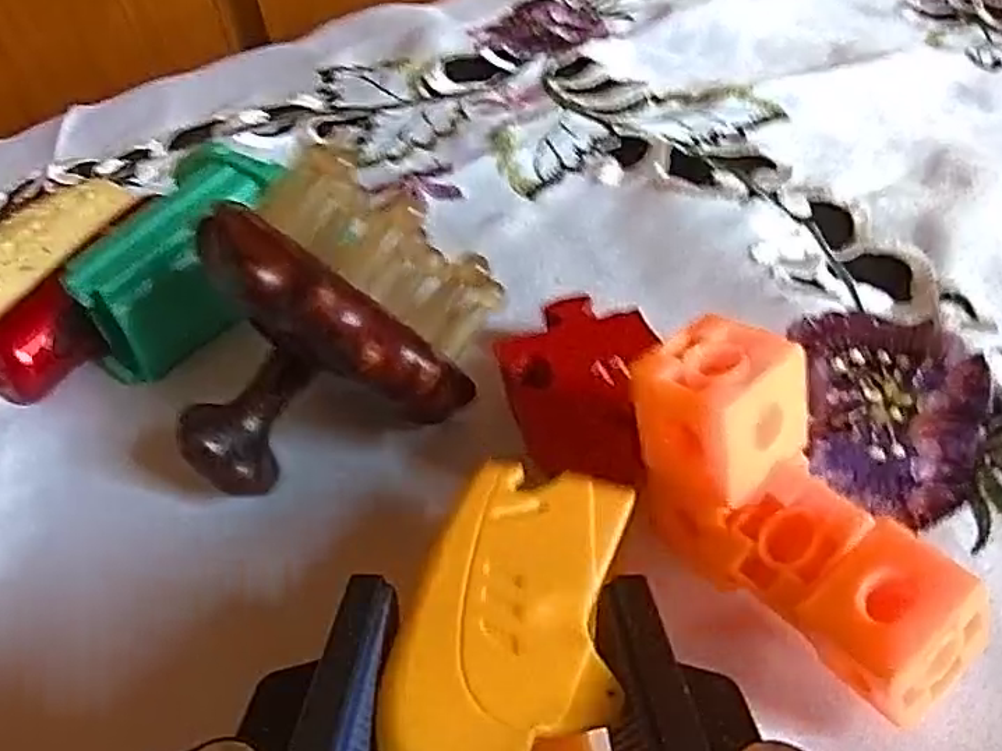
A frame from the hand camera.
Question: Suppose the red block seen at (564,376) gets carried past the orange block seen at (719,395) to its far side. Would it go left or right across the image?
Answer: Right

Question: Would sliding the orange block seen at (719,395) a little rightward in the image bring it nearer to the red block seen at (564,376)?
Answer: No

